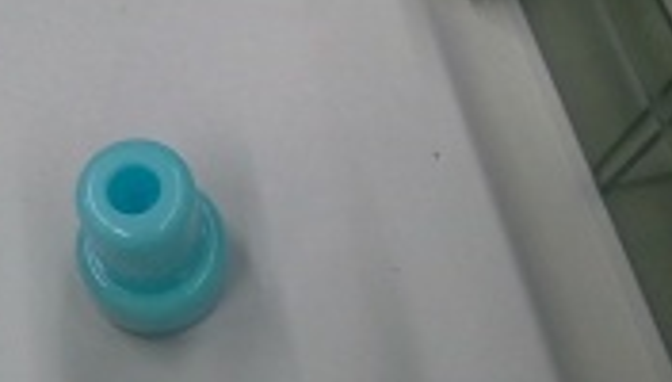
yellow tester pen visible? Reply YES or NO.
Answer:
NO
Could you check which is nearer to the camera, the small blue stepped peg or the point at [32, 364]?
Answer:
The small blue stepped peg, it seems.
